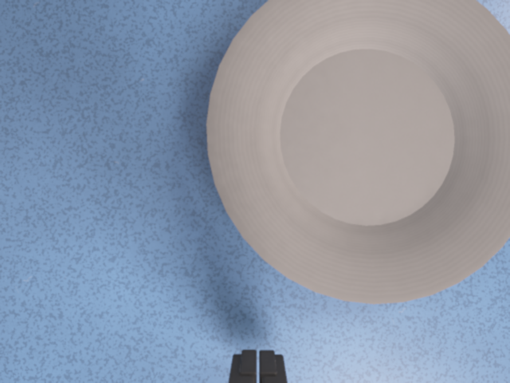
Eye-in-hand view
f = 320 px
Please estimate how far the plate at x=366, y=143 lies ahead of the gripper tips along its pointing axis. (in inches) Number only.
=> 0.3
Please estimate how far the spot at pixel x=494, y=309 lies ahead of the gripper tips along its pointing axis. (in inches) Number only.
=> 0.6
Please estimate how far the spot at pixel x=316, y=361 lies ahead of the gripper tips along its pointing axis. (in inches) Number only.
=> 0.4
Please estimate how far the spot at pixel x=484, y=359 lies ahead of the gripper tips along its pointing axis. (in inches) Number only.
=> 0.6
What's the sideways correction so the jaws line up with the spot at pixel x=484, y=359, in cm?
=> right by 11.1
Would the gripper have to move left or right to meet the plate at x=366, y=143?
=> right
